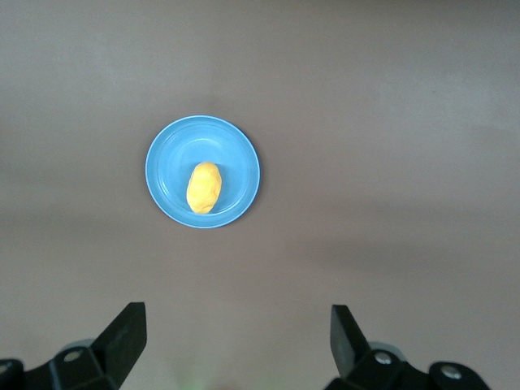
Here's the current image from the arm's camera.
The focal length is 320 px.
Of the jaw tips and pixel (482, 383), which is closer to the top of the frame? The jaw tips.
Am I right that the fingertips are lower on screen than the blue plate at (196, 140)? Yes.
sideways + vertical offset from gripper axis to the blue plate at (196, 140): 4.0 in left, 4.4 in up.
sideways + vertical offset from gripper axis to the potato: 3.1 in left, 1.4 in up.
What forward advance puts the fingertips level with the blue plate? ~15.9 in.
